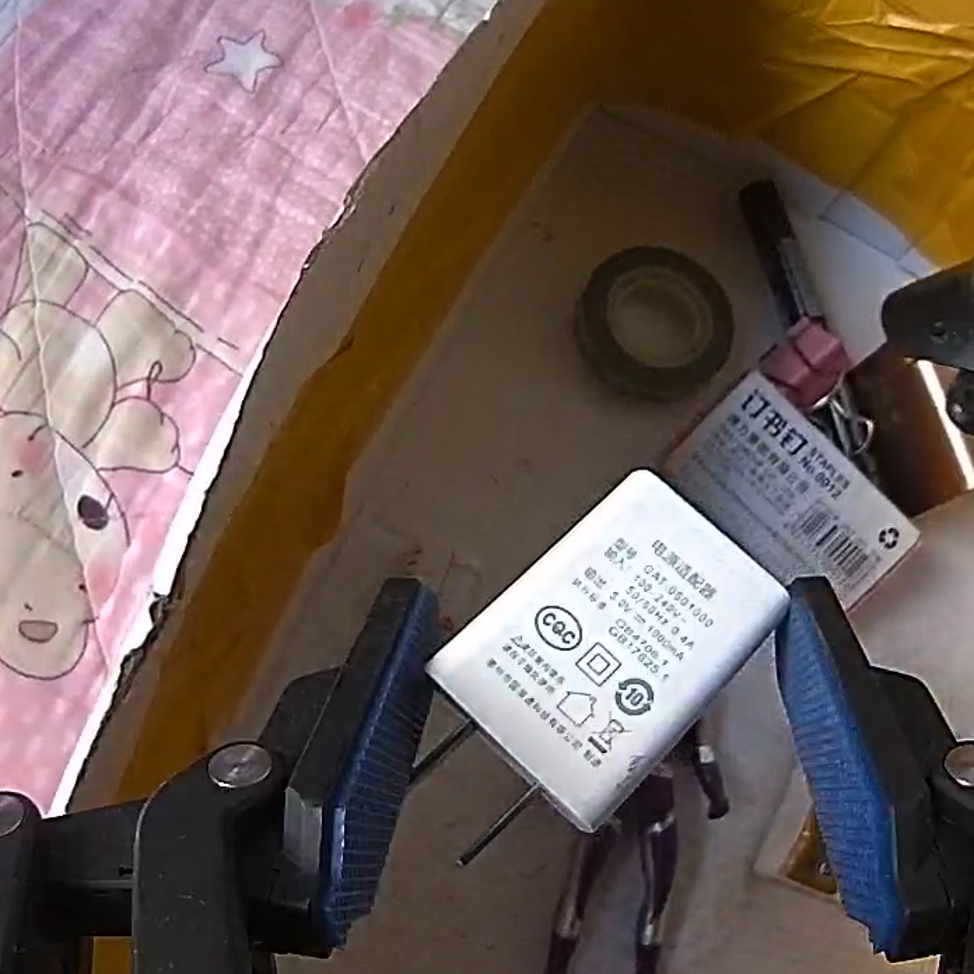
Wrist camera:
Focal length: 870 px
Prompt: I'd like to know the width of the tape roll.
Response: 4.7 centimetres

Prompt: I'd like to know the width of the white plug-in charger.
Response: 2.9 centimetres

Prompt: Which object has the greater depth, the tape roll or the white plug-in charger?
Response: the tape roll

